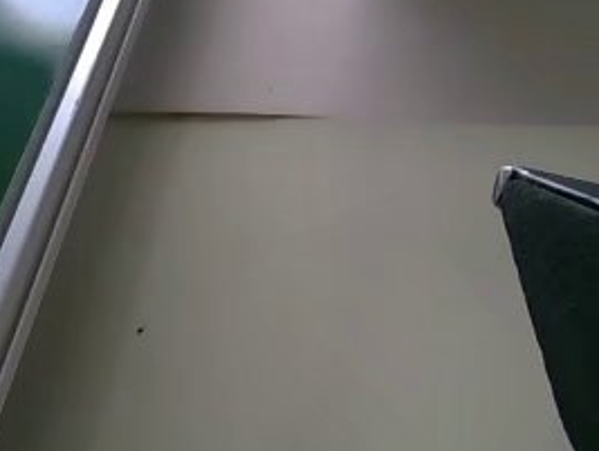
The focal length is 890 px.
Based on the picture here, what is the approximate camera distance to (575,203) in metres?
0.095

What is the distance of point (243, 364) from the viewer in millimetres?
232

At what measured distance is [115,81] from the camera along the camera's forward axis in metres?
0.259

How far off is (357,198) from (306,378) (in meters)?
0.058

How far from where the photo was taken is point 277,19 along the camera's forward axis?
0.320 meters

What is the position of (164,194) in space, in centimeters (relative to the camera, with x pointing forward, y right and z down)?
(27.3, -4.2, -1.0)

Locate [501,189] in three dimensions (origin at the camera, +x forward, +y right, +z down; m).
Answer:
(0.112, 0.024, -0.005)

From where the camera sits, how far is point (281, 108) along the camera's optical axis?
0.288m

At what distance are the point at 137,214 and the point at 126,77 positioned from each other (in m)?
0.070

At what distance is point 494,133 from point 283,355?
9.1 centimetres

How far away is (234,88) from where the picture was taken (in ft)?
0.977

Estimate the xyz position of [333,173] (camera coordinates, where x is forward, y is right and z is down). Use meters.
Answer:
(0.268, 0.009, -0.015)

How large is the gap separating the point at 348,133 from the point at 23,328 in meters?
0.119

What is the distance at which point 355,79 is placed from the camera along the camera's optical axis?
291 mm

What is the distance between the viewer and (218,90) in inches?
11.75

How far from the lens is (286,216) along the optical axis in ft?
0.853
